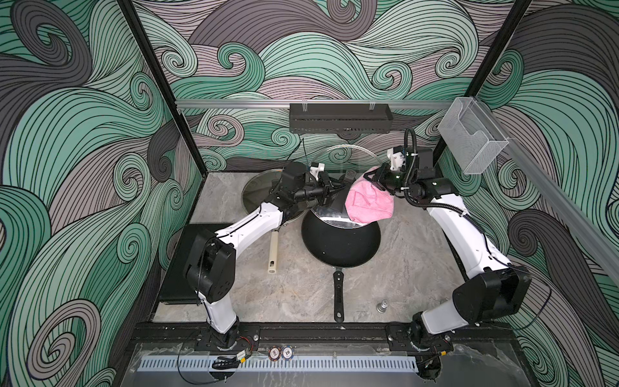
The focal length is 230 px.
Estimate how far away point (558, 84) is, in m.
0.62
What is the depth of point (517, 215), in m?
0.75
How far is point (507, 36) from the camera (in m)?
0.78
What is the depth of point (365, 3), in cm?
73.3
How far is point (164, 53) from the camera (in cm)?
84.3
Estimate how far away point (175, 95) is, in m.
0.96
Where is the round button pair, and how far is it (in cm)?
(275, 353), 72.1 cm
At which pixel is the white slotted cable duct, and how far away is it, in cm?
(146, 364), 70.9 cm
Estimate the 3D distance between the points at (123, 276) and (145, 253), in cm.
10.7
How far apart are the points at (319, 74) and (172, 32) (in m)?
0.52
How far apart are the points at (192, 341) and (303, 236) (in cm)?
49.2
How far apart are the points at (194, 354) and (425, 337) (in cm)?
68.5
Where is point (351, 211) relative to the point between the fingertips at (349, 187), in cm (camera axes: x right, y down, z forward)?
1.0, 8.0, 2.0
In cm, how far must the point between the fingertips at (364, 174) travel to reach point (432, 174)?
23.0
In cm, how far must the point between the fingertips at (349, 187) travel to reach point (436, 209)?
27.7
